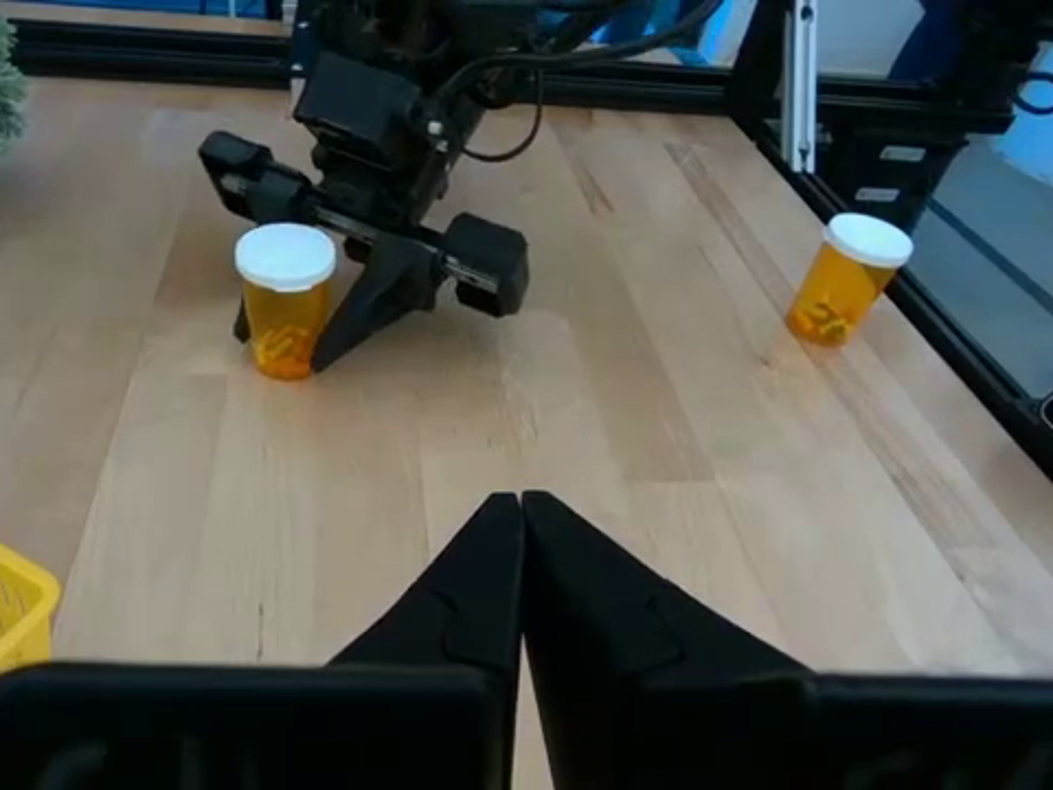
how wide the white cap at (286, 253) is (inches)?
About 1.7in.
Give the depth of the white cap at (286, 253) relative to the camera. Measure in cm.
About 32.1cm.
